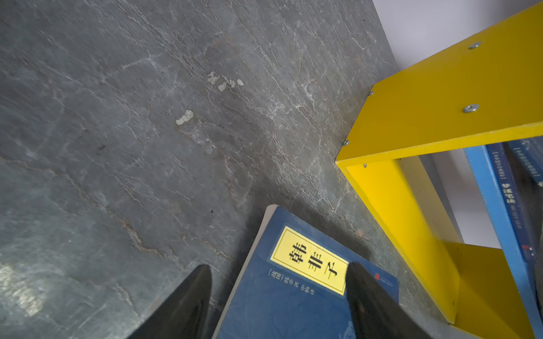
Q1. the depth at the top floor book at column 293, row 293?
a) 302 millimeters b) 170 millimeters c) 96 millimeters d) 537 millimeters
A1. b)

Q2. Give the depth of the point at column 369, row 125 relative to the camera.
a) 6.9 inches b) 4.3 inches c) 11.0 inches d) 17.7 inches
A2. c)

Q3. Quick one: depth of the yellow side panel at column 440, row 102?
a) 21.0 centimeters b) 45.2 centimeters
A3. a)

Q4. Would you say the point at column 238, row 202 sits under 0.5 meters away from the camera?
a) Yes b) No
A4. a)

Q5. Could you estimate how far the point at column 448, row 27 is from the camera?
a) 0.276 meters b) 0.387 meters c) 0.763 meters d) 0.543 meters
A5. b)

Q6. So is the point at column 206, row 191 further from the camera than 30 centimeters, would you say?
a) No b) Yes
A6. a)

